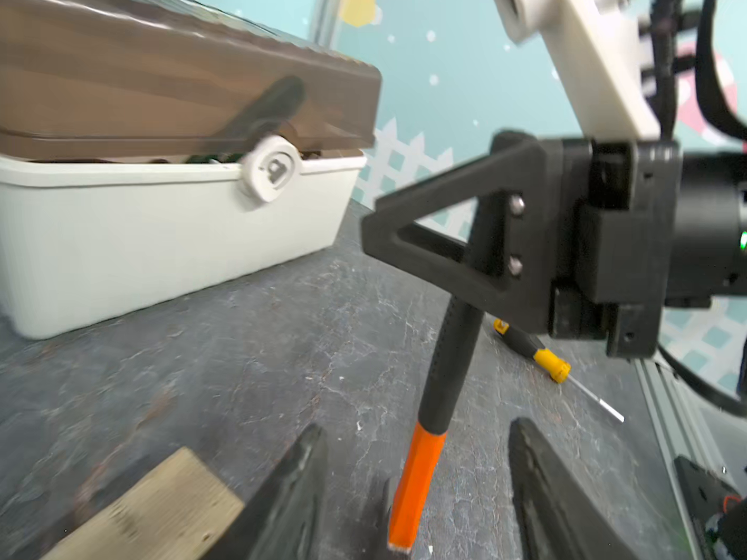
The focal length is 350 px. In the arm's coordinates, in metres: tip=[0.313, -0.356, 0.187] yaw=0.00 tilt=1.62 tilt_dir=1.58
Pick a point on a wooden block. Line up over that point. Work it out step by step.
Wooden block: pixel (163, 523)
Going straight down, the gripper lands: below the image
Offset right in the image ≈ -0.081 m
Offset up in the image ≈ 0.037 m
Image right, in the arm's axes = (cos(yaw), sin(yaw)) = (cos(0.00), sin(0.00)) = (1.000, 0.000)
Image up, in the arm's axes = (-sin(yaw), cos(yaw)) = (0.000, 1.000)
Move = offset right · image right + offset up · image up = -0.081 · (1.000, 0.000) + 0.037 · (0.000, 1.000) = (-0.081, 0.037) m
New position = tip + move = (0.313, -0.356) + (-0.081, 0.037) = (0.232, -0.319) m
Distance to move = √((-0.081)² + 0.037²) = 0.089 m
Lined up to begin with (within 0.02 m)? 0.089 ≥ 0.02, so no
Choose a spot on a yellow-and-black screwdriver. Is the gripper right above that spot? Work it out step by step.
Yellow-and-black screwdriver: pixel (551, 365)
Going straight down, the gripper lands: below the image
Offset right in the image ≈ 0.239 m
Offset up in the image ≈ 0.282 m
Image right, in the arm's axes = (cos(yaw), sin(yaw)) = (cos(0.00), sin(0.00)) = (1.000, 0.000)
Image up, in the arm's axes = (-sin(yaw), cos(yaw)) = (0.000, 1.000)
Move = offset right · image right + offset up · image up = 0.239 · (1.000, 0.000) + 0.282 · (0.000, 1.000) = (0.239, 0.282) m
New position = tip + move = (0.313, -0.356) + (0.239, 0.282) = (0.552, -0.074) m
Distance to move = √(0.239² + 0.282²) = 0.370 m
Lined up (within 0.02 m)? 0.370 ≥ 0.02, so no
